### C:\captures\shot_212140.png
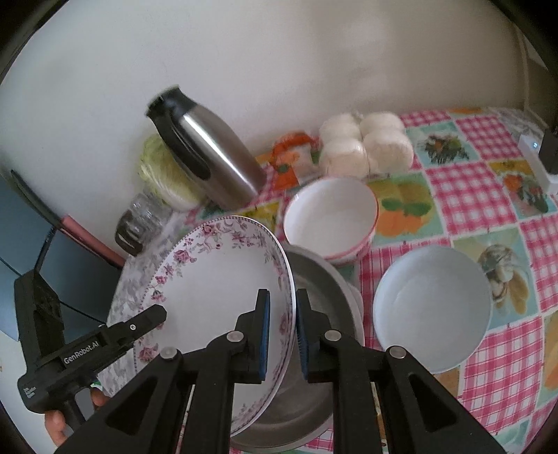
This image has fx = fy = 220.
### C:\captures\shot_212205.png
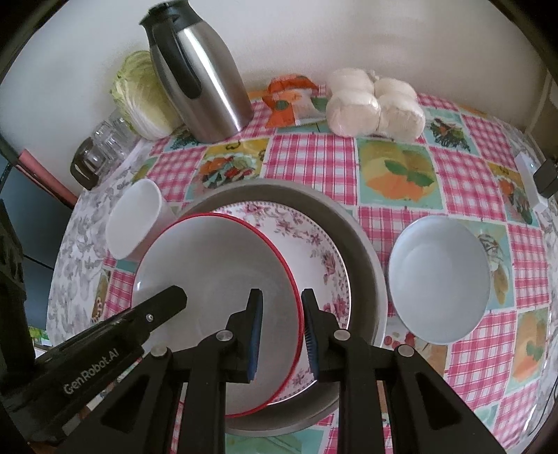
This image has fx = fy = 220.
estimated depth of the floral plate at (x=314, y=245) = 18.4 cm.
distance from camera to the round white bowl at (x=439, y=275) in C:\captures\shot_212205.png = 16.6 cm.
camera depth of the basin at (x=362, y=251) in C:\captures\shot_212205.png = 15.9 cm.
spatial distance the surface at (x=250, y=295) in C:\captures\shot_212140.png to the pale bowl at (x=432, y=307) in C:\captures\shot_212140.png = 16.9 cm.
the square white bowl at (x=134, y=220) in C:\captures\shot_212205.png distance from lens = 28.1 cm.
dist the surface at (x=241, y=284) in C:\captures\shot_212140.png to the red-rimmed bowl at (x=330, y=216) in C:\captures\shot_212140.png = 17.5 cm.
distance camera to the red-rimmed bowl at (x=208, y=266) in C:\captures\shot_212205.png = 15.1 cm.
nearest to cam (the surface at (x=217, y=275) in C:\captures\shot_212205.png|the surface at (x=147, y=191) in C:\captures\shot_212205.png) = The surface at (x=217, y=275) in C:\captures\shot_212205.png.
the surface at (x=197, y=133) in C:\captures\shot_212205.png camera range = 33.1 cm.
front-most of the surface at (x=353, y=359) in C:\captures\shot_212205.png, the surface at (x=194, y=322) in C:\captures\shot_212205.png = The surface at (x=353, y=359) in C:\captures\shot_212205.png.
